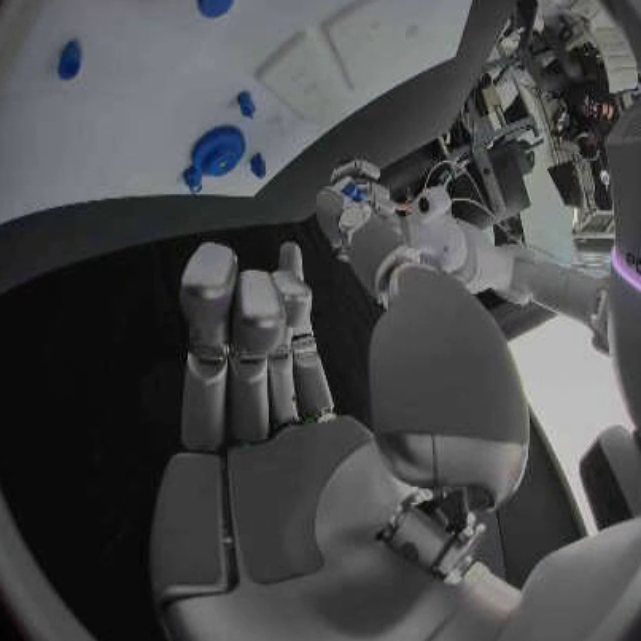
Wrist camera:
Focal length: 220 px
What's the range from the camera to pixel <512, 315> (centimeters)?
207.7 centimetres

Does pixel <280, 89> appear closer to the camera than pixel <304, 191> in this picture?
yes

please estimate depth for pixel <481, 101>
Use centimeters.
83.0 centimetres

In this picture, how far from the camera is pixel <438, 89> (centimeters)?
25.3 centimetres

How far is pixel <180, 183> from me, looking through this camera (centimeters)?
20.7 centimetres

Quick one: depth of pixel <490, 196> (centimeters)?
89.6 centimetres

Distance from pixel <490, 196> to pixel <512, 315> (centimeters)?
199.3 centimetres

